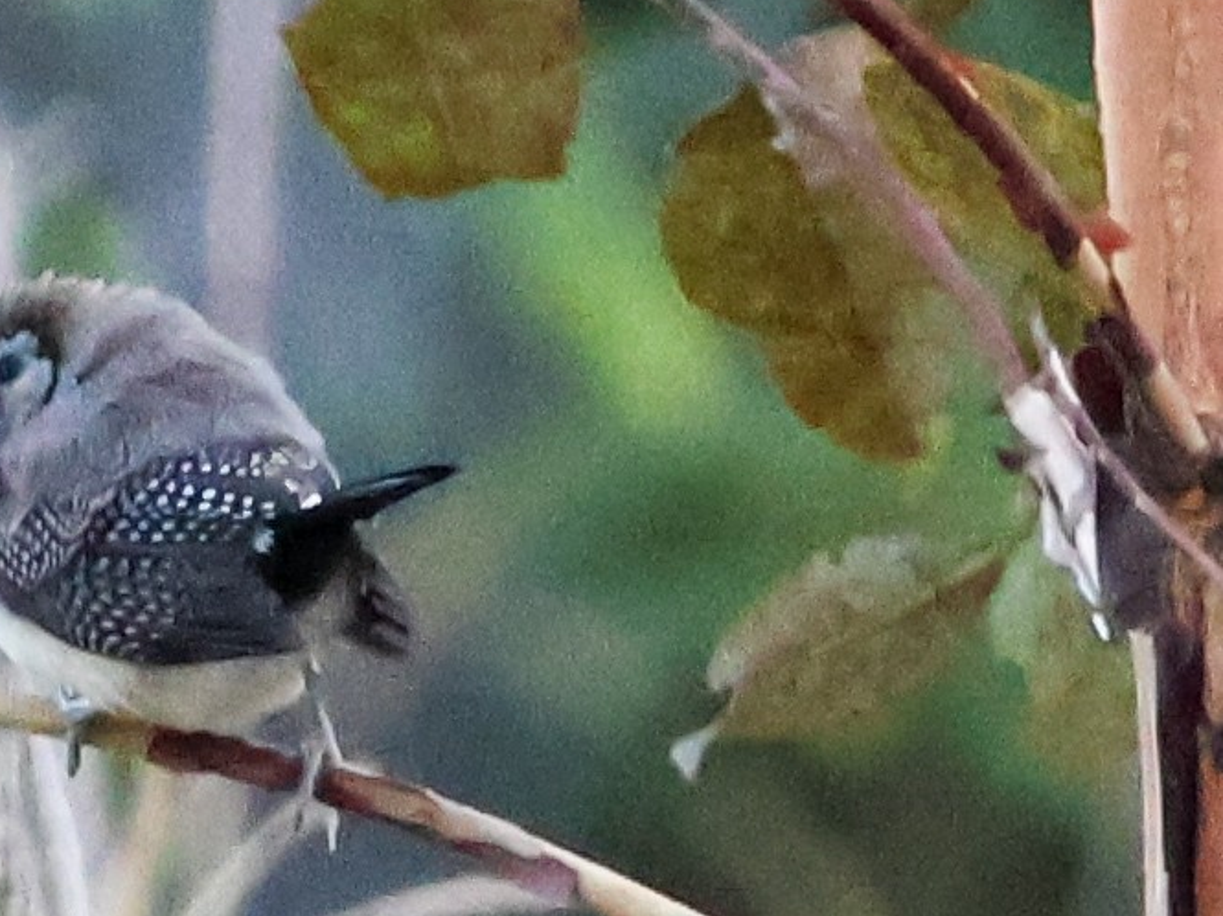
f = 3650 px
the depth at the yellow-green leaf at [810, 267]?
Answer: Looks like 512 millimetres.
